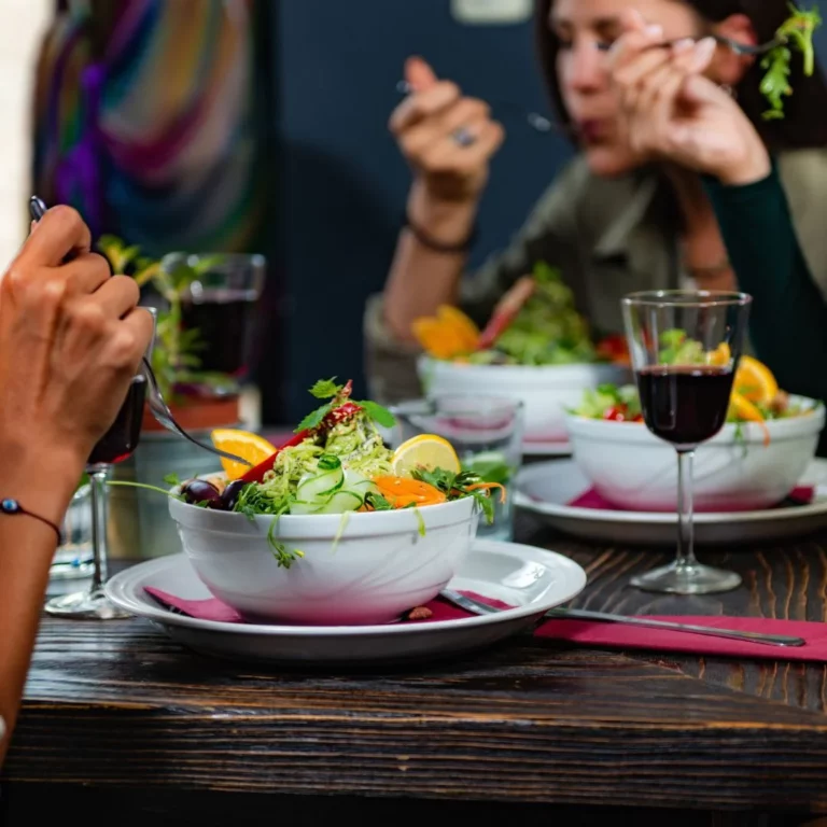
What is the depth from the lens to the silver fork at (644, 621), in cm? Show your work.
Edge pixels: (438, 596), (796, 644)
Actual size across the line of sight ≈ 18.1 cm
Size in pixels = √((796 − 438)² + (644 − 596)²) = 361 px
Focal length ≈ 2240 px
Depth = focal length × actual size ÷ size in pixels = 2240 × 18.1 ÷ 361 = 112.3 cm
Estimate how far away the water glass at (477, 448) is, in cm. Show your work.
Edge pixels: (478, 394), (478, 535)
Actual size across the line of sight ≈ 8.3 cm
Size in pixels = 535 − 394 = 141 px
Depth = focal length × actual size ÷ size in pixels = 2240 × 8.3 ÷ 141 = 131.9 cm
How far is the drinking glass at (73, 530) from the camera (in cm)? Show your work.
Edge pixels: (82, 484), (82, 578)
Actual size across the line of sight ≈ 5.5 cm
Size in pixels = 578 − 484 = 94 px
Depth = focal length × actual size ÷ size in pixels = 2240 × 5.5 ÷ 94 = 131.1 cm
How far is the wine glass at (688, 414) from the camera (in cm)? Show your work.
Edge pixels: (686, 291), (686, 593)
Actual size across the line of sight ≈ 16.9 cm
Size in pixels = 593 − 291 = 302 px
Depth = focal length × actual size ÷ size in pixels = 2240 × 16.9 ÷ 302 = 125.4 cm
